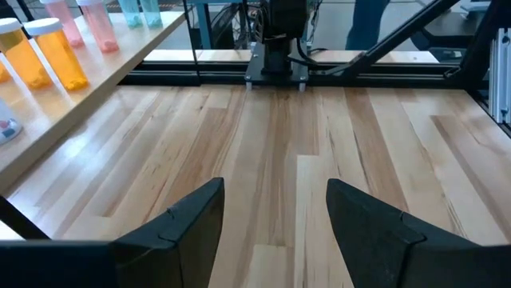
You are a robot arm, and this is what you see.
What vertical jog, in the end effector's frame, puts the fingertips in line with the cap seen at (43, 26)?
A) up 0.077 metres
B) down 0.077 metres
A) up 0.077 metres
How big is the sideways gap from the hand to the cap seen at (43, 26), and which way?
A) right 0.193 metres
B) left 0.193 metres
B) left 0.193 metres
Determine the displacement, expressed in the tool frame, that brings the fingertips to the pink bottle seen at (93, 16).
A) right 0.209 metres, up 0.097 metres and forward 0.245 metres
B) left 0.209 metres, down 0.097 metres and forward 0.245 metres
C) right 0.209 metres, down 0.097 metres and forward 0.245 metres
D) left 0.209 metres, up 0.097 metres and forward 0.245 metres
D) left 0.209 metres, up 0.097 metres and forward 0.245 metres
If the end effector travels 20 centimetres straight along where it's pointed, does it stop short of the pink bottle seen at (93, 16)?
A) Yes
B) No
A) Yes
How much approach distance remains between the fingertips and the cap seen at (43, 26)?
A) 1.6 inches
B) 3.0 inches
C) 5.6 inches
C) 5.6 inches
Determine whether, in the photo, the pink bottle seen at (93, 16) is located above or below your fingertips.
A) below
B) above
B) above
